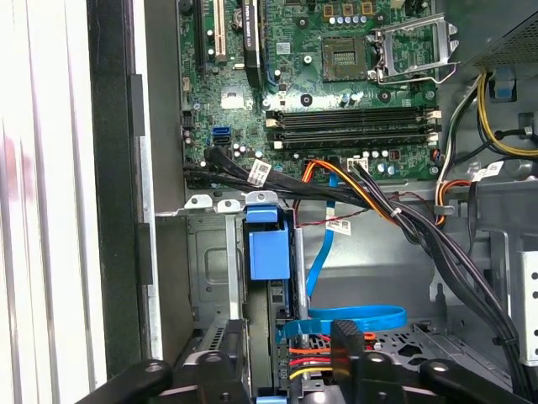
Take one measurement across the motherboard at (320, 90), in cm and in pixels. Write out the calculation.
Real size ≈ 24.5 cm
Edge pixels: (181, 90), (435, 90)
Size in pixels = 435 − 181 = 254 px
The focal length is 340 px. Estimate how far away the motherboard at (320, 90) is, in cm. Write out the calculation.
Depth = focal length × real size / size in pixels = 340 × 24.5 / 254 = 32.8 cm
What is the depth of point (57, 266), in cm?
34.5
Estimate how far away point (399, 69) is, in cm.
31.6
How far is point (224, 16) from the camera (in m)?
0.31
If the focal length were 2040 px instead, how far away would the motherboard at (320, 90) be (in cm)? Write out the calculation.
Depth = focal length × real size / size in pixels = 2040 × 24.5 / 254 = 196.8 cm
